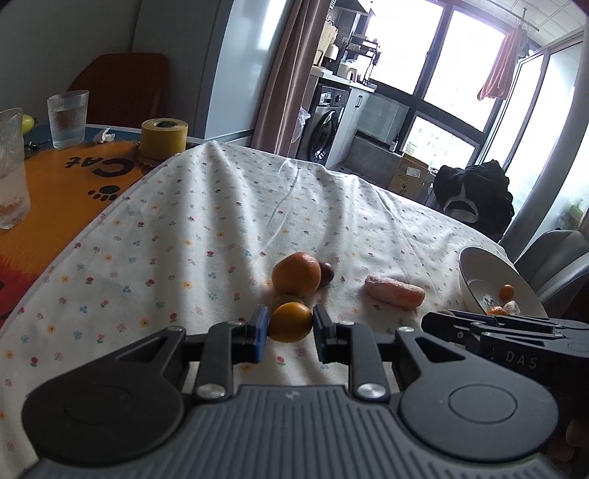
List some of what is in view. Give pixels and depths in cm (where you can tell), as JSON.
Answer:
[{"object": "small orange fruit", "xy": [291, 319], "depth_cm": 13.7}, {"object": "yellow tape roll", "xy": [164, 138], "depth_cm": 37.4}, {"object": "orange cat mat", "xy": [74, 177], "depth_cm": 29.5}, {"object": "peeled citrus segment", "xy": [394, 292], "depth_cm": 26.4}, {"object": "brown longan", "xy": [284, 299]}, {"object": "dark red fruit", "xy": [327, 275], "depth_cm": 25.7}]

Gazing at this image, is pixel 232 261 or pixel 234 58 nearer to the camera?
pixel 232 261

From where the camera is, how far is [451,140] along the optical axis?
2.323m

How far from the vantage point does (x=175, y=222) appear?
26.0cm

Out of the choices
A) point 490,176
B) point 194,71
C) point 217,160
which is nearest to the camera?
point 217,160

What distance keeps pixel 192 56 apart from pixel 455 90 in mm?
2507

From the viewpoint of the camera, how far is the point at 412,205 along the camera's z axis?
0.518 metres

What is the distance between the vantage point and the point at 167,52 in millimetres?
757

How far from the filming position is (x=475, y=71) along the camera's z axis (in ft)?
5.902

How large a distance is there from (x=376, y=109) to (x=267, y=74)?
1963 mm

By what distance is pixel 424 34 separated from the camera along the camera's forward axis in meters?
1.899

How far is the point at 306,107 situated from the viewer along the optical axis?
4.902ft

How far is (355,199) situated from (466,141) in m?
2.631

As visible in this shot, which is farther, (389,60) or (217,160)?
(389,60)

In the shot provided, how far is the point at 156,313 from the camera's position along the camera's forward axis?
0.622 ft

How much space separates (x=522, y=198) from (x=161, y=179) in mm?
1766

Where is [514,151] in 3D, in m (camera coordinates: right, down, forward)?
(1.591, -0.670, 1.385)

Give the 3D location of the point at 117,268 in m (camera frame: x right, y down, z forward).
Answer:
(-0.153, 0.020, 0.205)
